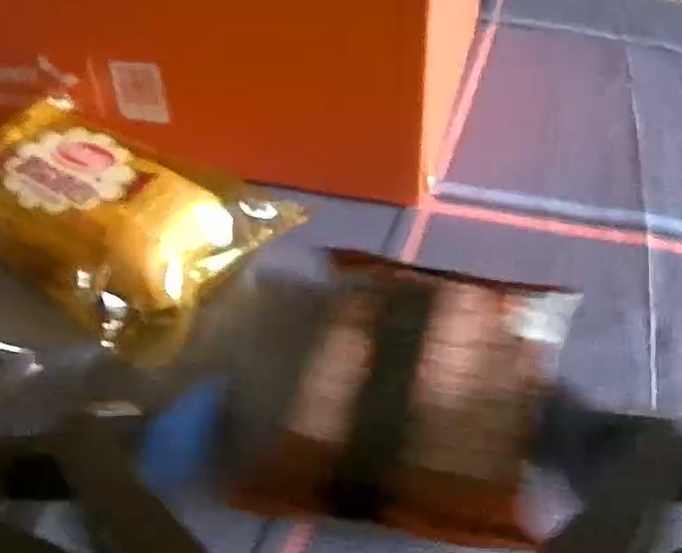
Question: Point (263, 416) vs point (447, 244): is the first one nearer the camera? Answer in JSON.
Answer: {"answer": true}

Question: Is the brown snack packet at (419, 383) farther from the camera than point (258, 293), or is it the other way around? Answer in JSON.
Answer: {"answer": "point (258, 293)"}

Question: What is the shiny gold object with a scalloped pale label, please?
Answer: A gold foil packet

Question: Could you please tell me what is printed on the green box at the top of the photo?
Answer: The box at the top is orange rather than green, and it has a pale square mark printed on it.

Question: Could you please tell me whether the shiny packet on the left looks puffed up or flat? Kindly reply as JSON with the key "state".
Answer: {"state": "puffed up"}

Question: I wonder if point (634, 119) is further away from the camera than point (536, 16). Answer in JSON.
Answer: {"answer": false}

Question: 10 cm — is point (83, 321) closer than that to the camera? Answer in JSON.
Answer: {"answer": false}

